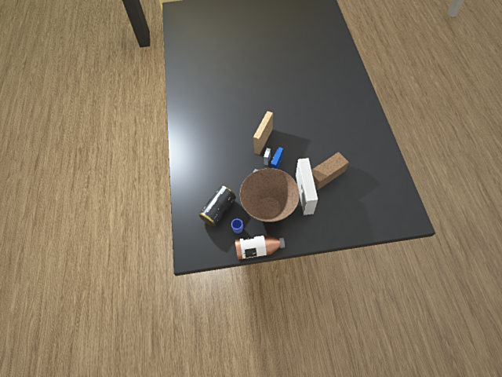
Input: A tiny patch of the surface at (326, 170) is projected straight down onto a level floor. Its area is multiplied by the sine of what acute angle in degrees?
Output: roughly 89 deg
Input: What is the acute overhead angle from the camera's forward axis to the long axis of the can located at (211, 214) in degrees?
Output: roughly 37 deg
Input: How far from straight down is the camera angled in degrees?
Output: roughly 28 deg
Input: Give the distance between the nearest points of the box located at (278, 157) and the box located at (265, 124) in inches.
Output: roughly 2.4 inches
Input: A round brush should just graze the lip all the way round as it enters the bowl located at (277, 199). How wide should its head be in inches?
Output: roughly 7.1 inches
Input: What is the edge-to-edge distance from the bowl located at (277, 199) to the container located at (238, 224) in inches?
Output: roughly 1.5 inches
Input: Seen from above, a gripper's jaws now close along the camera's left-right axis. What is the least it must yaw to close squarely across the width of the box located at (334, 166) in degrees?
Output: roughly 58 deg
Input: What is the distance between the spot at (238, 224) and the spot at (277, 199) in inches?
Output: roughly 6.2 inches
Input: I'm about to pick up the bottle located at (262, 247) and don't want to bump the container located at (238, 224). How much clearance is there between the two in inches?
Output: roughly 1.3 inches
